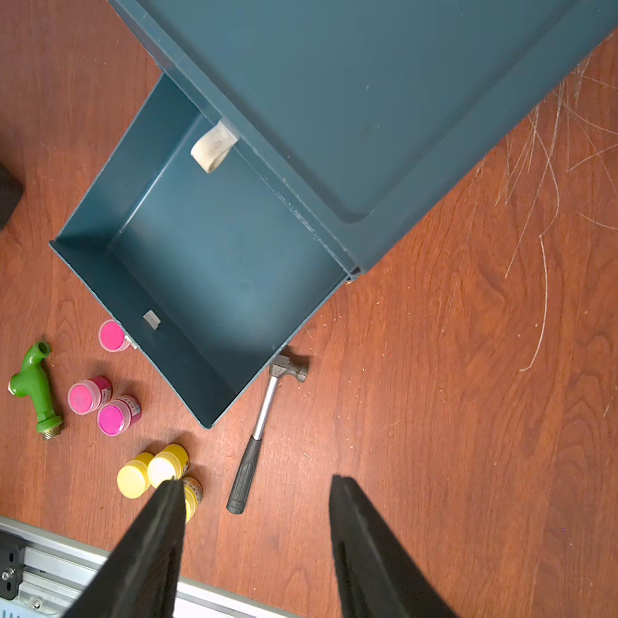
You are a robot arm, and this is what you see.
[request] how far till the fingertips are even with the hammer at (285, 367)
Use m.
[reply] Estimated 0.218 m.
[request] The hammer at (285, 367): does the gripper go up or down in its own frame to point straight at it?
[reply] Go down.
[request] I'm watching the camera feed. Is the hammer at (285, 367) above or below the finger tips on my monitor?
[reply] In the image, the hammer at (285, 367) is above the finger tips.
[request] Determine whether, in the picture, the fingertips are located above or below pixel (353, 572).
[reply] In the picture, the fingertips are above pixel (353, 572).
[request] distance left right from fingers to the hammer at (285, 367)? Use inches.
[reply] That's 0.9 in right.
